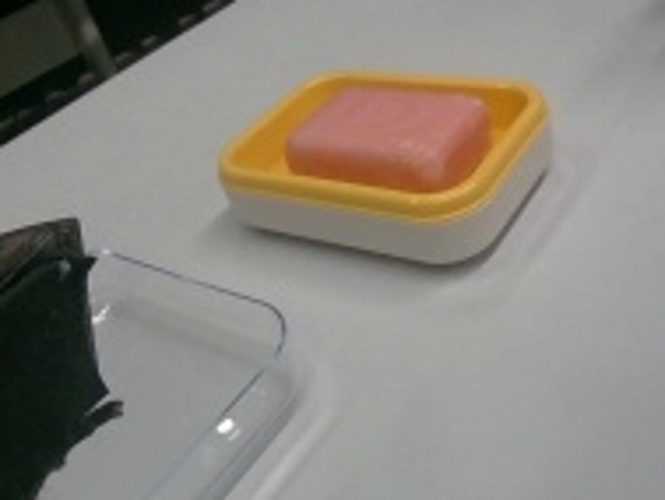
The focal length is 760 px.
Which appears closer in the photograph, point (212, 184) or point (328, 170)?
point (328, 170)

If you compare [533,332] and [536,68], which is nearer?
[533,332]

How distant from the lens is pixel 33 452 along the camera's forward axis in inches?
3.19

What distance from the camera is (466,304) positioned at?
0.902ft

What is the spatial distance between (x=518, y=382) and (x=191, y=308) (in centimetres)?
14.0

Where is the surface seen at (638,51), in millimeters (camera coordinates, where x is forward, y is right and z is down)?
(388, 162, -105)

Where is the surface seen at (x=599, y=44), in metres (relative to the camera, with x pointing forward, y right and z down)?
(0.404, 0.147, -0.113)

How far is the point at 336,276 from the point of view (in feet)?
1.010

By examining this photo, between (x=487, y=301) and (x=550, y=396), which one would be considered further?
(x=487, y=301)

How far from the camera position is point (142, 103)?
19.76 inches

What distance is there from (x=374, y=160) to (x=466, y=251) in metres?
0.051

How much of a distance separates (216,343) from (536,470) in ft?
0.434

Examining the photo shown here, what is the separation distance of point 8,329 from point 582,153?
0.967 ft

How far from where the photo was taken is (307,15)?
55.6 cm

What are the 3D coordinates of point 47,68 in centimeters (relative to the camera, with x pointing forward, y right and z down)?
(176.4, -64.2, -41.3)

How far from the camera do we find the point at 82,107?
0.524 metres

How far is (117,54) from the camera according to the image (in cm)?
188.0

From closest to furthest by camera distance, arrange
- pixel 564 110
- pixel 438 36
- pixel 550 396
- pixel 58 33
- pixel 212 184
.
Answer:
pixel 550 396 < pixel 564 110 < pixel 212 184 < pixel 438 36 < pixel 58 33

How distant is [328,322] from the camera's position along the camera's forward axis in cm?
28.7

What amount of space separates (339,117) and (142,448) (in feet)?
0.503

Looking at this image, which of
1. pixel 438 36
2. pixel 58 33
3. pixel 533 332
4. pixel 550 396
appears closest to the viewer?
pixel 550 396

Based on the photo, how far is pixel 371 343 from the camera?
27.3 centimetres
